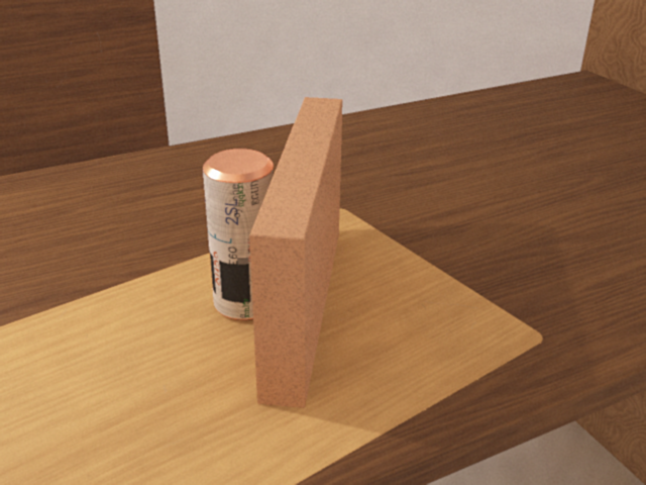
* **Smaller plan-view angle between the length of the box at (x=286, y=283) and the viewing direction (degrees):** 6
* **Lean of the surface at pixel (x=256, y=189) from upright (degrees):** 0
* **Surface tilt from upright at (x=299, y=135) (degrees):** 90
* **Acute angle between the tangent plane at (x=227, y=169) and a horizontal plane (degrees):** 2
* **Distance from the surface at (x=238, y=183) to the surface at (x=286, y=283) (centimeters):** 11
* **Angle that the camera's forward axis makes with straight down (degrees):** 59
